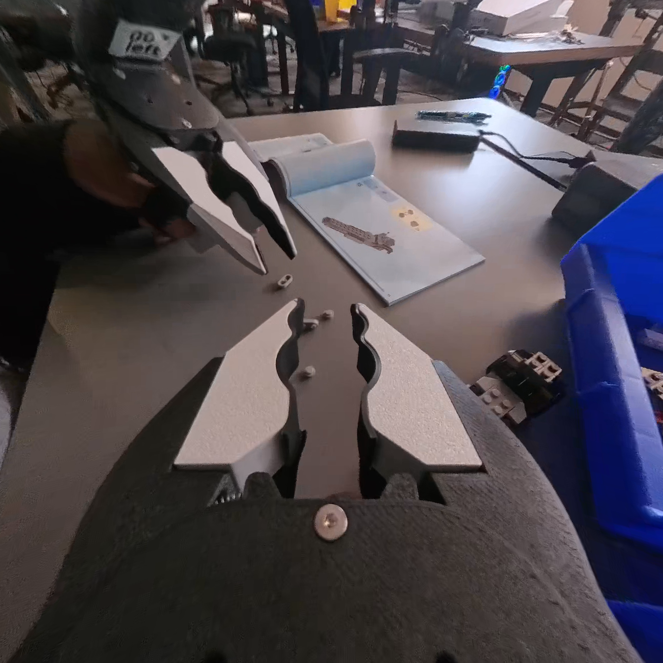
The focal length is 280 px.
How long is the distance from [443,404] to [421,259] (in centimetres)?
22.5

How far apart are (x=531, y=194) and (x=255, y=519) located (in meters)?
0.469

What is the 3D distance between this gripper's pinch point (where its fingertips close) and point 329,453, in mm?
89

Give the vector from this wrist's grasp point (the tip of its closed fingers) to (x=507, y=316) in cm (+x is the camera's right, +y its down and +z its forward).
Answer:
(15.1, 0.2, 8.4)

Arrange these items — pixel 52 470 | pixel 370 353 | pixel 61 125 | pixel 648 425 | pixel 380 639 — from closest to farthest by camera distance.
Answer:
1. pixel 380 639
2. pixel 370 353
3. pixel 648 425
4. pixel 52 470
5. pixel 61 125

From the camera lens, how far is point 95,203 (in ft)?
0.814

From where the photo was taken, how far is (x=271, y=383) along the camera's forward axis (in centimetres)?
8.5

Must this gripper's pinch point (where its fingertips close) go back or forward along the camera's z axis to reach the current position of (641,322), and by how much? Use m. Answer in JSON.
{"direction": "forward", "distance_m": 0.082}

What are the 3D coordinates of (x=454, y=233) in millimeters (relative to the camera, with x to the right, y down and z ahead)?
(135, -108, 306)

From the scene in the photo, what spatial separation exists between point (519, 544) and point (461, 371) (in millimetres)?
164

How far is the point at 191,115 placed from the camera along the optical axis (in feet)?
0.665

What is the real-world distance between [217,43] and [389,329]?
3.712 meters

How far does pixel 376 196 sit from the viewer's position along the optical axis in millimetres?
346

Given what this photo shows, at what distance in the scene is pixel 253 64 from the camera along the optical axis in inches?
130.36

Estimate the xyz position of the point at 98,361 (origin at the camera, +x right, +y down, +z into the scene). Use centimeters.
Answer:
(-16.6, 2.1, 19.8)

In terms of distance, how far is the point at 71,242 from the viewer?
28.0cm

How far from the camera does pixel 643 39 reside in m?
2.234

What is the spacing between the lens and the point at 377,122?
1.646 feet

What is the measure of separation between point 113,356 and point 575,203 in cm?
46.2

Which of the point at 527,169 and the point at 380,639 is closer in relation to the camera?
the point at 380,639

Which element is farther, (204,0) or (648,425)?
(204,0)

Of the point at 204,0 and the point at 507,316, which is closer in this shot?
the point at 204,0

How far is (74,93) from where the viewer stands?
2.824 metres

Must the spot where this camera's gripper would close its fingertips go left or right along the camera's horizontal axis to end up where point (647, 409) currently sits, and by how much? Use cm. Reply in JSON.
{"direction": "right", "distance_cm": 15.5}

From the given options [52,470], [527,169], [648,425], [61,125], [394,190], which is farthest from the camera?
[527,169]

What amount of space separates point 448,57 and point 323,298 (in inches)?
52.23

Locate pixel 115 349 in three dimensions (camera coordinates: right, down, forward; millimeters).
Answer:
(-159, 14, 205)
